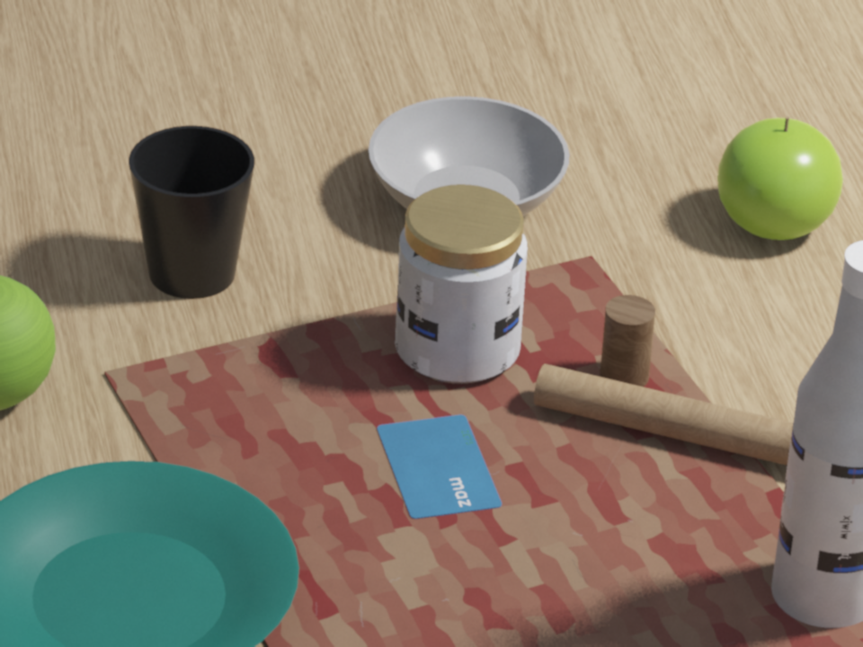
**Can you tell how far the spot at [330, 465] is from the camera, in centimetres?**
197 cm

**Give the depth of the spot at [75, 583] relative to the camera. Measure in centimetres.**
187 cm

**Depth reading at the cup at [191, 207], in centimetres?**
204 cm

**Measure the straight-line distance from the cup at [191, 207] to the cylinder at [627, 340]. Measure in centimetres.**
27 cm

**Range to the bowl at [469, 150], in centimetres?**
222 cm

